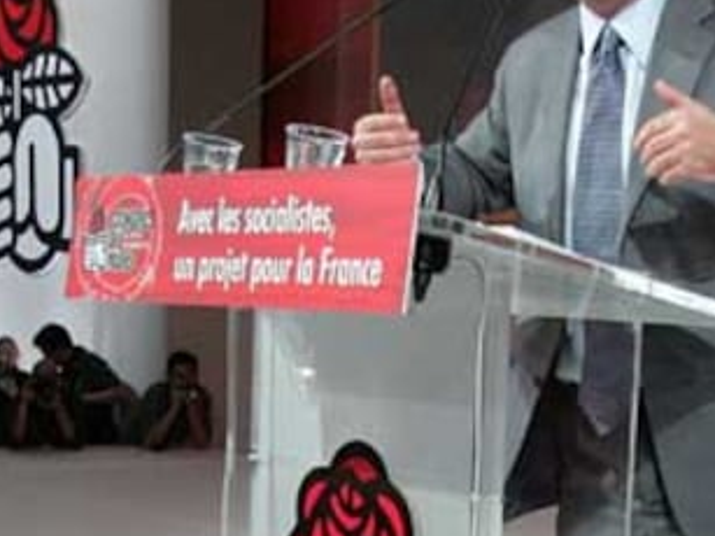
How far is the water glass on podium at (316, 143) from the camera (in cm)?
174.1
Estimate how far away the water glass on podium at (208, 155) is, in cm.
183.8
